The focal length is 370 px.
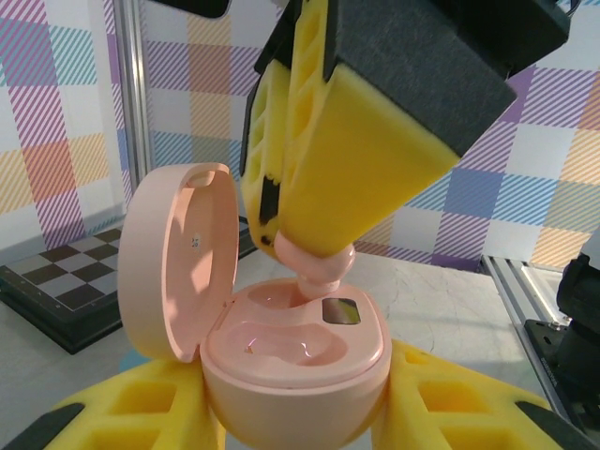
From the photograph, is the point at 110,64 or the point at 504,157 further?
the point at 110,64

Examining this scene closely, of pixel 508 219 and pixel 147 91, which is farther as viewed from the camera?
pixel 147 91

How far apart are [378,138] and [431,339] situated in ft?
1.498

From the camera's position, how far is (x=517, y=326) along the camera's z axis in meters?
0.508

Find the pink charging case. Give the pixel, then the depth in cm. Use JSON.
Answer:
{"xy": [300, 370], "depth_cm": 6.1}

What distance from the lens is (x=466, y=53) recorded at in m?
0.085

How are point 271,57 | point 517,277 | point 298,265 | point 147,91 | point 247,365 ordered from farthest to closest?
point 147,91, point 517,277, point 271,57, point 298,265, point 247,365

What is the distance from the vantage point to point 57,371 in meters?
0.378

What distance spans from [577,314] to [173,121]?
748 mm

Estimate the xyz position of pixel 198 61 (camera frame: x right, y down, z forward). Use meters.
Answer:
(-0.189, -0.324, 0.719)

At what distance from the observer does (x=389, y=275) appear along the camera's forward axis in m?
0.616

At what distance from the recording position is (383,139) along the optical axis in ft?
0.242

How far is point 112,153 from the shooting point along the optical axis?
751 mm

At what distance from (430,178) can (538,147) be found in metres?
0.685

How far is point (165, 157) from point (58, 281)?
420 mm

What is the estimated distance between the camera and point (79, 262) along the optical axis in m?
0.500

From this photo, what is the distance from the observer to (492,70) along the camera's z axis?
3.47 inches

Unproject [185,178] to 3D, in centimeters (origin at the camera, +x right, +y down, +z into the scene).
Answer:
(-2.0, -0.9, 6.6)
